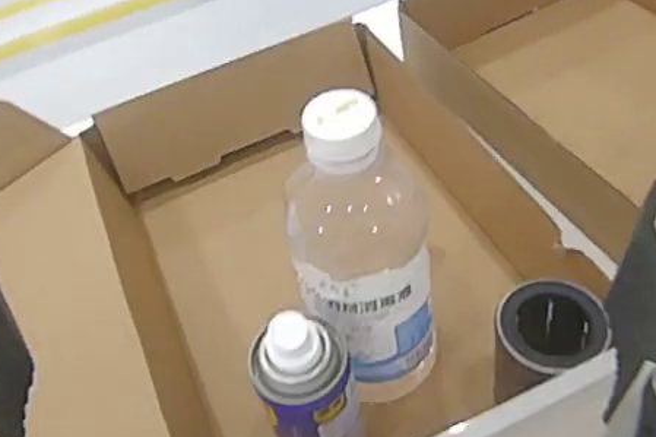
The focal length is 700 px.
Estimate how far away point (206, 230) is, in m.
0.487
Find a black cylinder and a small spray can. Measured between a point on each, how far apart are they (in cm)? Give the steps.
Black cylinder: pixel (548, 336), depth: about 33.2 cm
Small spray can: pixel (310, 396), depth: about 29.0 cm
Gap across the image: about 11.5 cm
Depth gap = 33.2 - 29.0 = 4.2 cm
Distance = sqrt(gap across the image^2 + depth gap^2) = sqrt(11.5^2 + 4.2^2) = 12.2 cm
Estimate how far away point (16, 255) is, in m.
0.435
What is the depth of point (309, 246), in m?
0.300
